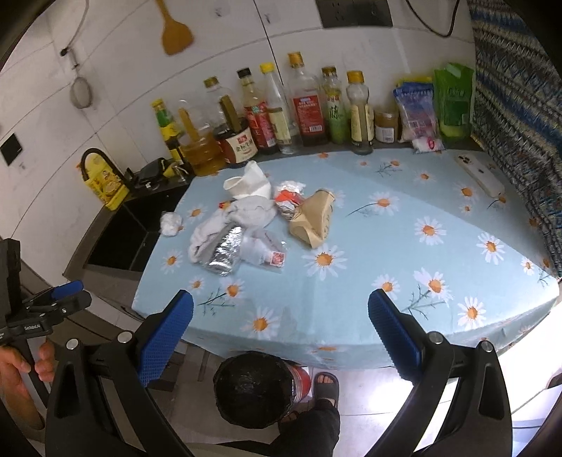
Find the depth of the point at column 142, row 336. about 0.067 meters
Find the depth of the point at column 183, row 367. about 1.029 meters
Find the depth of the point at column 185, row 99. about 0.440 meters
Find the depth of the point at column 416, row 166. about 0.387 meters
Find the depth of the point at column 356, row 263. about 0.297 meters
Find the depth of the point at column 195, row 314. about 0.314 meters
